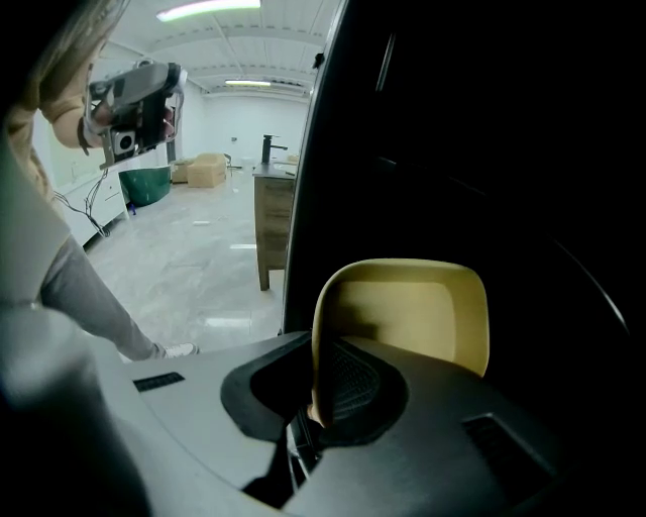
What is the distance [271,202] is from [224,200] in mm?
2126

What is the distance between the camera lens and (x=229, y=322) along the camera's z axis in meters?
0.748

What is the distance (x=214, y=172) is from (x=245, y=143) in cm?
257.2

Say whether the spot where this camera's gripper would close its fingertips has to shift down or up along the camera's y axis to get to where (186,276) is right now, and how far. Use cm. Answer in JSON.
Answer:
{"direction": "down", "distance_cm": 9.0}

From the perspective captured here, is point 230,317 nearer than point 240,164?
Yes

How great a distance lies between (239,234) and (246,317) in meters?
0.978

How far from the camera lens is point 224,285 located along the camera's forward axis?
935 millimetres

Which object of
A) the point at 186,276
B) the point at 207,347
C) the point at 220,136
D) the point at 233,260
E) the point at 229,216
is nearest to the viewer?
the point at 207,347

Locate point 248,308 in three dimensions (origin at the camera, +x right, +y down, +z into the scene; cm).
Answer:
(-44.9, 31.8, 85.3)

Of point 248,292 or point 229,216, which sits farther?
point 229,216

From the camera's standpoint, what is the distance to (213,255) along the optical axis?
112.6cm

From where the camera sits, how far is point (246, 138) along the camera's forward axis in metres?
3.971

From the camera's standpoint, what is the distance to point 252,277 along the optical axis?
1057mm

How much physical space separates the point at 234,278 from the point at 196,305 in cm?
32.3

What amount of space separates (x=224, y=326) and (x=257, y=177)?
794mm

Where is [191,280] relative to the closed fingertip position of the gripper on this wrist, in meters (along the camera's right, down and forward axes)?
(-0.929, 0.115, 0.776)

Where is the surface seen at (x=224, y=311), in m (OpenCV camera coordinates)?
(-0.584, 0.330, 0.791)

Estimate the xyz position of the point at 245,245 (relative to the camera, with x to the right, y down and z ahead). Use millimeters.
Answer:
(-716, -103, 1338)

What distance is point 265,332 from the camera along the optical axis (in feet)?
2.498

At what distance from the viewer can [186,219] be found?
148.3 centimetres

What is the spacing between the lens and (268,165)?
0.796 metres

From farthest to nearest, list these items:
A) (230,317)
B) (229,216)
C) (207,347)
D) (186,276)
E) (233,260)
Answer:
1. (229,216)
2. (233,260)
3. (186,276)
4. (230,317)
5. (207,347)

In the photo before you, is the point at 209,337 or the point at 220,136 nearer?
the point at 209,337

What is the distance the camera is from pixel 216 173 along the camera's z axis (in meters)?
2.584

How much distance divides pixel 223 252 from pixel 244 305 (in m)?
0.599

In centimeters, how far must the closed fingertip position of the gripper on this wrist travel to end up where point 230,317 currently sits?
90.1
